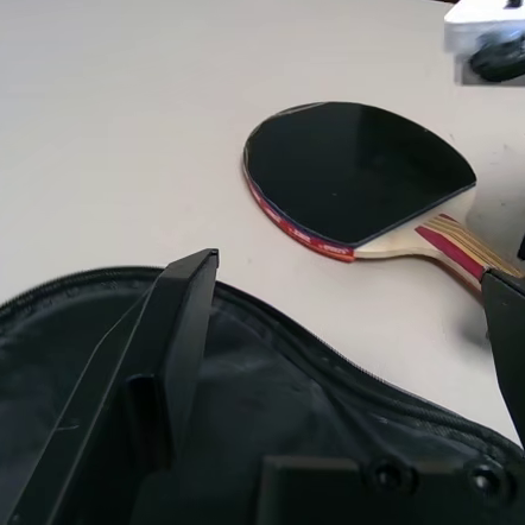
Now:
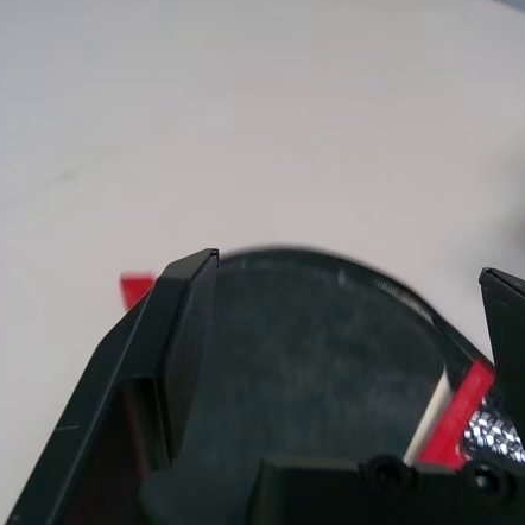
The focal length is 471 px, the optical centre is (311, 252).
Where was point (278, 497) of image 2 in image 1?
on the gripper
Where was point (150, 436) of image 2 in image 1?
on the gripper
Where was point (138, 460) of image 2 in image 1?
on the gripper
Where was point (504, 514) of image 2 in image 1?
on the gripper
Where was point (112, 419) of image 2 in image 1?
on the gripper
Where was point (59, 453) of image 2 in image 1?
on the gripper
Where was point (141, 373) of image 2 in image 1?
on the gripper
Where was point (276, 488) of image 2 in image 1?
on the gripper
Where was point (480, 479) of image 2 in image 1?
on the gripper
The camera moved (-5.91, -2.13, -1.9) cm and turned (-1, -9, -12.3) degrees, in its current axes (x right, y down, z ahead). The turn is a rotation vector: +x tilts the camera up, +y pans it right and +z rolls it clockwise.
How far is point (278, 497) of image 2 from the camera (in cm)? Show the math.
Same point in image 1: it moves with the camera, so can't triangulate
Depth by eye: about 5.6 cm
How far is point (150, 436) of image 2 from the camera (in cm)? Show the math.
Same point in image 1: it moves with the camera, so can't triangulate
Depth by eye: about 8.4 cm
